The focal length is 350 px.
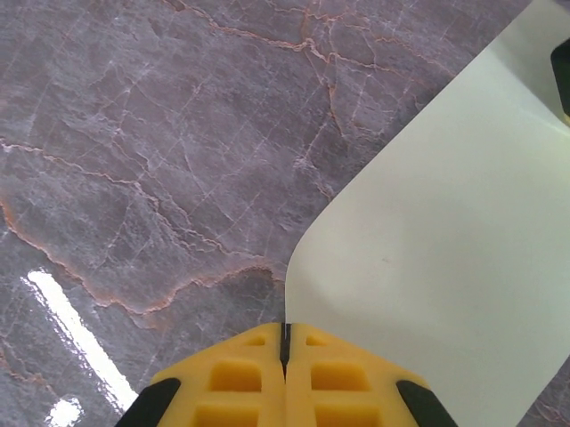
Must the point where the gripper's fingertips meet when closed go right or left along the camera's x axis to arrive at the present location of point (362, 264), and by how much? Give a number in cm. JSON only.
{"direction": "right", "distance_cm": 2.6}

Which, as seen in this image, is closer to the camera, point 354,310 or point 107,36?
point 354,310

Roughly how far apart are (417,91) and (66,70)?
0.142 metres

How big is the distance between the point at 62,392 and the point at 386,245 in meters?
0.118

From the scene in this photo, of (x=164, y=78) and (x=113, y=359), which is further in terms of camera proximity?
(x=164, y=78)

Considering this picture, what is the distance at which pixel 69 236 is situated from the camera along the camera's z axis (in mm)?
122

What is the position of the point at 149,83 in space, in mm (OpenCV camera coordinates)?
(-55, -51, 137)

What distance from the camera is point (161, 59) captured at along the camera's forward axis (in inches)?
5.52

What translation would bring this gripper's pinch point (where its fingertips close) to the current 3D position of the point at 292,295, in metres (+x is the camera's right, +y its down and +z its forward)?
(0.001, -0.005, 0.028)

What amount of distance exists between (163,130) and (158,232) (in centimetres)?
4.0

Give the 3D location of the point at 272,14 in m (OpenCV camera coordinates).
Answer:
(-0.007, -0.085, 0.149)

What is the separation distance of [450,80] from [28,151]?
0.170 metres

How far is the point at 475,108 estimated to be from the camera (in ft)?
0.467

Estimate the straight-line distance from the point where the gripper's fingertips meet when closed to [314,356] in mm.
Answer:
22

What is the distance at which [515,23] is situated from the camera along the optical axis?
15.6 centimetres

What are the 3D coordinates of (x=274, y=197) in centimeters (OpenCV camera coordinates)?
(-0.5, -0.5, 13.0)

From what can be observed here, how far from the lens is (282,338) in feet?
0.265

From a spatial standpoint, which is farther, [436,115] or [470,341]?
[436,115]

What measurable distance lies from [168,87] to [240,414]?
0.122 m

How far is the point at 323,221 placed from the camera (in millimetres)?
129

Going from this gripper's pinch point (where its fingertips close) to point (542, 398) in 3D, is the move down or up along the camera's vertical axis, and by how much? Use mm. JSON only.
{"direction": "down", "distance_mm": 30}

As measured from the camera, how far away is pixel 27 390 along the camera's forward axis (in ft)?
0.360

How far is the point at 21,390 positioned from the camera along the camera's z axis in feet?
0.360

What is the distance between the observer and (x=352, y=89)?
143mm
